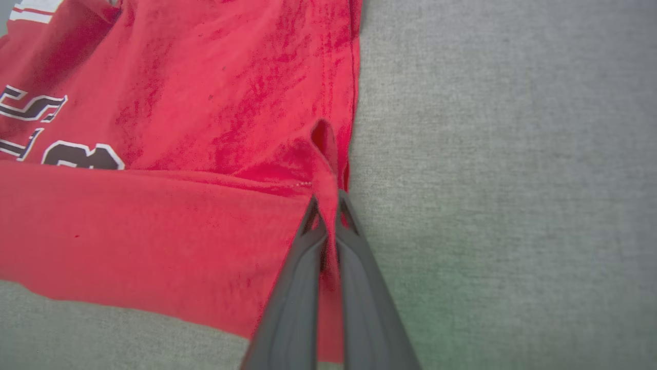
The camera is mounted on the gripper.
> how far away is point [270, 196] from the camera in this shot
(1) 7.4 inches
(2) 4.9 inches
(2)
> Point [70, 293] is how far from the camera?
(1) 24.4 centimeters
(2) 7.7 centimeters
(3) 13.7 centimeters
(3)
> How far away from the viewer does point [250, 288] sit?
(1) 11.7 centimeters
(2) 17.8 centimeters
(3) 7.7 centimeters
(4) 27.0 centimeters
(1)
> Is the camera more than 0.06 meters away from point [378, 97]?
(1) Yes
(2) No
(1)
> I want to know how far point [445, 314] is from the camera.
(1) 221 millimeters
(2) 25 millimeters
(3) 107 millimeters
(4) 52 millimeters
(3)
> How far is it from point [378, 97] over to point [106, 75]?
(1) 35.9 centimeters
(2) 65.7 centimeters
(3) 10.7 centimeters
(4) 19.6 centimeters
(4)
